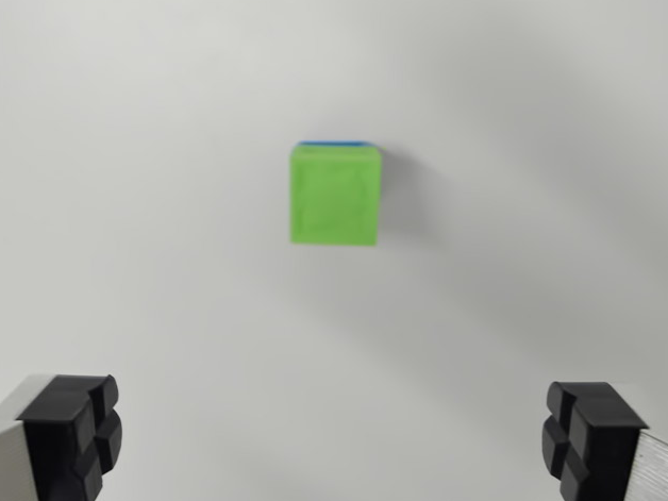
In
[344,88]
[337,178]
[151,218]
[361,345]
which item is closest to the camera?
[337,178]

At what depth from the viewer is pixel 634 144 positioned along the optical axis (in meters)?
0.409

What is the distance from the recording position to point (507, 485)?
0.498 meters

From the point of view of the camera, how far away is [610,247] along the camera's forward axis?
43.2 centimetres

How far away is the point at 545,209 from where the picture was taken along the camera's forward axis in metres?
0.424

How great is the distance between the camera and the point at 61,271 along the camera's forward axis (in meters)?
0.445

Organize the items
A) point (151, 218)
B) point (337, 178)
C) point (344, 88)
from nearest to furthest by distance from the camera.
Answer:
point (337, 178), point (344, 88), point (151, 218)

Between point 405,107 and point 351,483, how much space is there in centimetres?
33.8

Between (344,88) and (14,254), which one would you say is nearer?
(344,88)

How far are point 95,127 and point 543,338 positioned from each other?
0.397 metres

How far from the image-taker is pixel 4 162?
42.0 centimetres

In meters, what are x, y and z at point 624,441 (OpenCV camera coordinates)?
(0.048, 0.031, 0.088)

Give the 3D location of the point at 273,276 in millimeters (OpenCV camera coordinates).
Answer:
(-49, 21, 443)

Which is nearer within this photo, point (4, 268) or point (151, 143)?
point (151, 143)

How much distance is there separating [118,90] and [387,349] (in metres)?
0.294

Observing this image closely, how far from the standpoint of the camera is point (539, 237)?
0.431 meters

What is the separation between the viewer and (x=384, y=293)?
1.463 feet

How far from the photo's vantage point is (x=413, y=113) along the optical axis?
0.406 m

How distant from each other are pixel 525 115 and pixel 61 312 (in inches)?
15.91

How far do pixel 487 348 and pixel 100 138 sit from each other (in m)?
0.354

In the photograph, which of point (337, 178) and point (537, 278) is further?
point (537, 278)

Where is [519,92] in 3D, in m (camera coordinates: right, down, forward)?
(0.138, -0.118, 0.400)

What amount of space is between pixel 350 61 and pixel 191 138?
0.133 m
